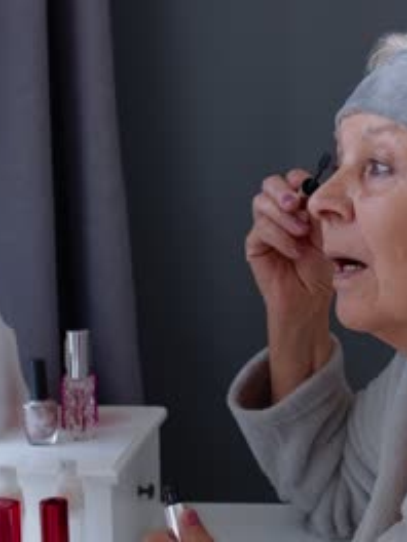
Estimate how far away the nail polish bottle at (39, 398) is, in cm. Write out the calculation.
Opposite edges: (39, 357), (39, 445)
Physical span ≈ 9.7 cm
Apparent span = 445 - 357 = 88 px
Focal length ≈ 930 px
Depth = focal length × physical span / apparent span = 930 × 9.7 / 88 = 102.5 cm
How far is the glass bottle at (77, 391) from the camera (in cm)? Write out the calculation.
Opposite edges: (76, 329), (80, 439)
Physical span ≈ 12.8 cm
Apparent span = √((80 - 76)² + (439 - 329)²) = 110 px
Depth = focal length × physical span / apparent span = 930 × 12.8 / 110 = 108.2 cm
